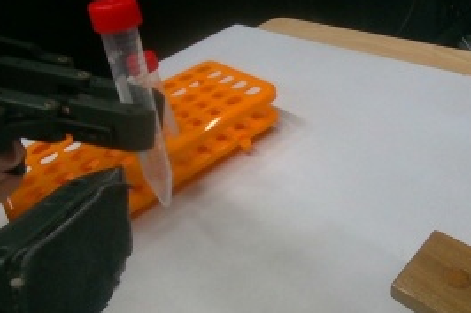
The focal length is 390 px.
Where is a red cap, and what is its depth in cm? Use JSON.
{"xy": [114, 9], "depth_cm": 16.8}
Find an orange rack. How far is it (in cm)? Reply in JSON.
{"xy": [222, 98], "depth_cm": 36.9}
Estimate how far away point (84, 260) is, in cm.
7.1
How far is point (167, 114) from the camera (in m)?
0.314
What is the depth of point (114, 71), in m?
0.183
